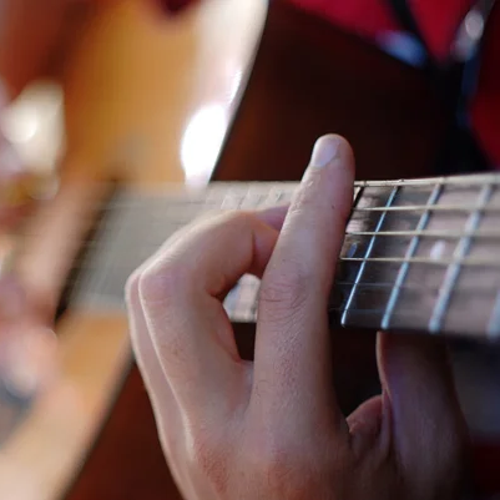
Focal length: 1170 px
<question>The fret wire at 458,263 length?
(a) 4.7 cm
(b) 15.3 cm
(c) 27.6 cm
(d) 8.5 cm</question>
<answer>a</answer>
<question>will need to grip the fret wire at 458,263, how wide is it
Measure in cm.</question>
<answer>0.2 cm.</answer>
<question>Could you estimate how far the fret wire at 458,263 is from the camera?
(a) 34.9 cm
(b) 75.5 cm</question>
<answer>a</answer>
